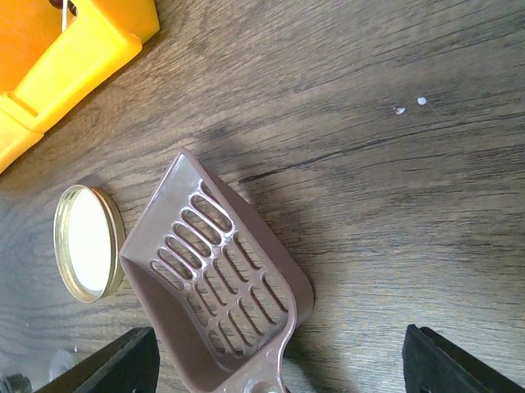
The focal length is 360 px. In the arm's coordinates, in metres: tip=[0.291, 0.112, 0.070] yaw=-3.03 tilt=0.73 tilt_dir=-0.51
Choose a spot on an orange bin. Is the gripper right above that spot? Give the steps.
Orange bin: pixel (41, 69)
Where the gripper would land: (366, 301)
Error right in the image ≈ -0.174 m
Error up in the image ≈ 0.116 m
Image right, in the arm's axes = (cos(yaw), sin(yaw)) = (cos(-3.03), sin(-3.03)) = (-0.994, -0.111)
Image up, in the arm's axes = (-sin(yaw), cos(yaw)) = (0.111, -0.994)
Move = error right × image right + error up × image up = -0.174 × (-0.994, -0.111) + 0.116 × (0.111, -0.994) = (0.186, -0.096) m
Target = tip + move = (0.291, 0.112) + (0.186, -0.096) = (0.477, 0.016) m
Distance to move = √(0.186² + (-0.096)²) = 0.209 m
Lined up (within 0.02 m)? 0.209 ≥ 0.02, so no
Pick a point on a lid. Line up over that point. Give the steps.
Lid: pixel (90, 235)
Where the gripper would land: (366, 301)
Error right in the image ≈ -0.213 m
Error up in the image ≈ 0.016 m
Image right, in the arm's axes = (cos(yaw), sin(yaw)) = (cos(-3.03), sin(-3.03)) = (-0.994, -0.111)
Image up, in the arm's axes = (-sin(yaw), cos(yaw)) = (0.111, -0.994)
Move = error right × image right + error up × image up = -0.213 × (-0.994, -0.111) + 0.016 × (0.111, -0.994) = (0.213, 0.008) m
Target = tip + move = (0.291, 0.112) + (0.213, 0.008) = (0.504, 0.120) m
Distance to move = √(0.213² + 0.008²) = 0.213 m
Already lined up (within 0.02 m)? 0.213 ≥ 0.02, so no
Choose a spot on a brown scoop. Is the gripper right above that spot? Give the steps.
Brown scoop: pixel (224, 292)
Where the gripper would land: (366, 301)
Error right in the image ≈ -0.078 m
Error up in the image ≈ -0.008 m, after correcting for the viewing angle (in raw pixels, the point is above the landing spot)
Image right, in the arm's axes = (cos(yaw), sin(yaw)) = (cos(-3.03), sin(-3.03)) = (-0.994, -0.111)
Image up, in the arm's axes = (-sin(yaw), cos(yaw)) = (0.111, -0.994)
Move = error right × image right + error up × image up = -0.078 × (-0.994, -0.111) + (-0.008) × (0.111, -0.994) = (0.077, 0.017) m
Target = tip + move = (0.291, 0.112) + (0.077, 0.017) = (0.368, 0.129) m
Distance to move = √(0.077² + 0.017²) = 0.079 m
Lined up (within 0.02 m)? 0.079 ≥ 0.02, so no
